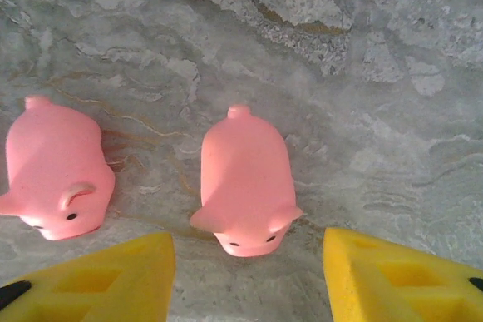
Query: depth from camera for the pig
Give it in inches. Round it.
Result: 4 inches
